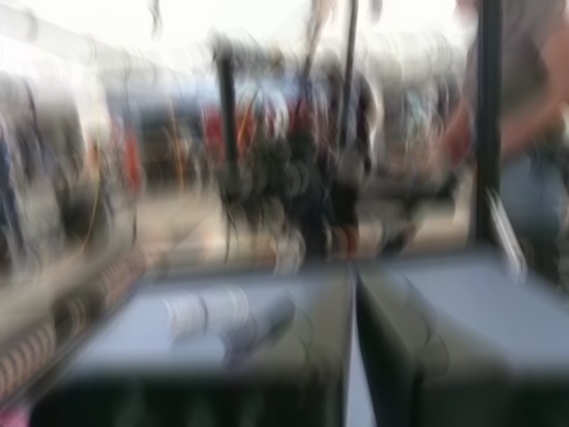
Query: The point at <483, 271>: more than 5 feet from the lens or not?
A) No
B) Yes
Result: A) No
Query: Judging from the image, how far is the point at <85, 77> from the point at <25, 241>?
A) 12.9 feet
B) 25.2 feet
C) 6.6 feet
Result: C) 6.6 feet
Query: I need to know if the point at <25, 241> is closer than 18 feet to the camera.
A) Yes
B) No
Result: A) Yes
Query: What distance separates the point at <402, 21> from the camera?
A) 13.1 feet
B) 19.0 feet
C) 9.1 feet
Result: A) 13.1 feet
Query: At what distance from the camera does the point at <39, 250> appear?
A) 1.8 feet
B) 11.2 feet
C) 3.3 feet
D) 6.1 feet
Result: B) 11.2 feet
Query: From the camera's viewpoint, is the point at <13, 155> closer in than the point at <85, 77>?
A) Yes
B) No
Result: A) Yes
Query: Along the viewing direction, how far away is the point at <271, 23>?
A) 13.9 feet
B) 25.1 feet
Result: A) 13.9 feet
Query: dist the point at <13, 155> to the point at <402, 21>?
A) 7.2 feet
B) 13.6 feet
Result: B) 13.6 feet
